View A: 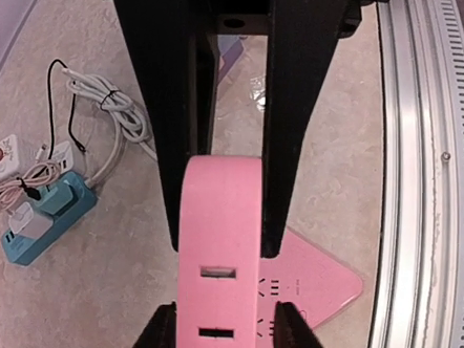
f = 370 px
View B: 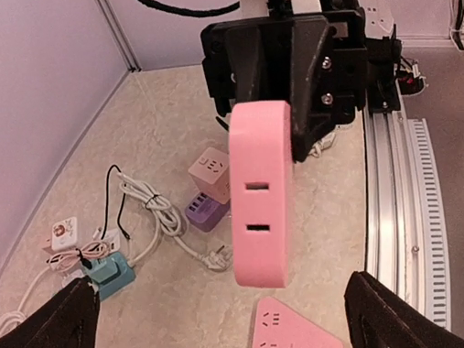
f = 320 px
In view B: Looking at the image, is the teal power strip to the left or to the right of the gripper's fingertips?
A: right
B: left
B
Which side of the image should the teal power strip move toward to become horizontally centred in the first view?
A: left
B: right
B
